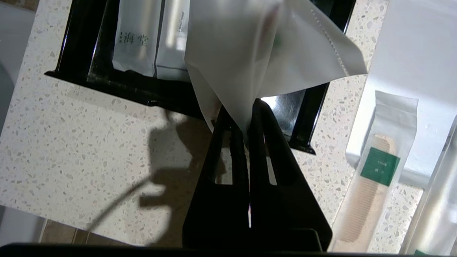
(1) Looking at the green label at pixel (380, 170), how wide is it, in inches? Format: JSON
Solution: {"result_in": 1}
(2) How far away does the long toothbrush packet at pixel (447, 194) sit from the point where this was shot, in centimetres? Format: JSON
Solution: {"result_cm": 22}
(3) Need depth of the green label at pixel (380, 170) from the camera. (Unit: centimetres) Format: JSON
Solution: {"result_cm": 23}
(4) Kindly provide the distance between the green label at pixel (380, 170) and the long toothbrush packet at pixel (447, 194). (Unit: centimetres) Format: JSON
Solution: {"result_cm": 6}
